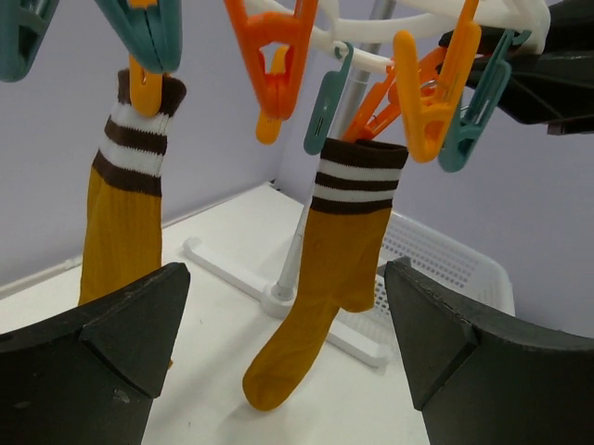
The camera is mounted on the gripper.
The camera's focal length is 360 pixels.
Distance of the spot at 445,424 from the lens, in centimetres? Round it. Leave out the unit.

9

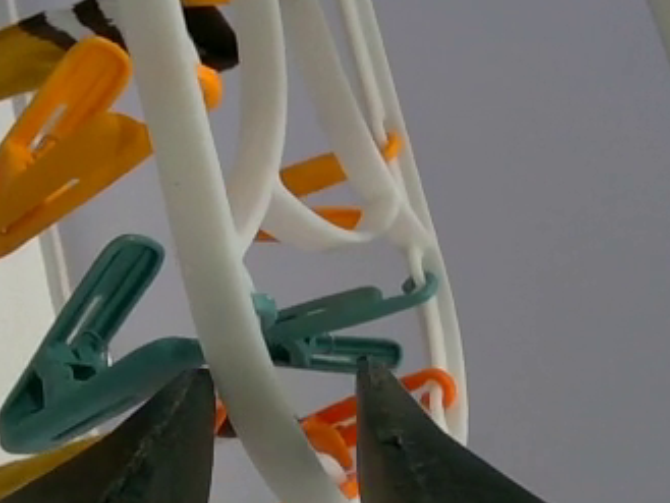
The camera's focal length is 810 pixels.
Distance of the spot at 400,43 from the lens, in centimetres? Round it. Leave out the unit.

53

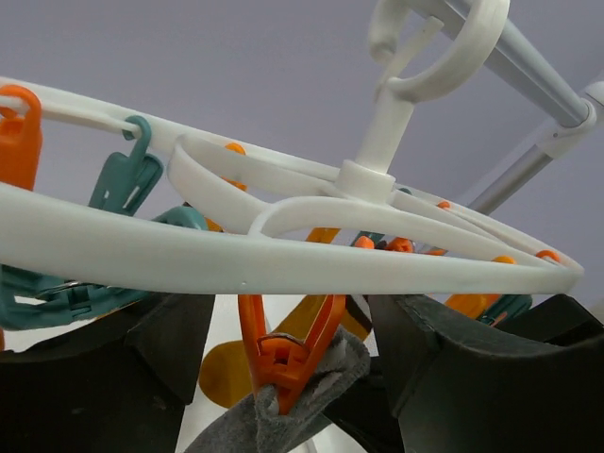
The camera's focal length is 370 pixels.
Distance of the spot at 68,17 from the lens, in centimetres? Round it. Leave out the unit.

35

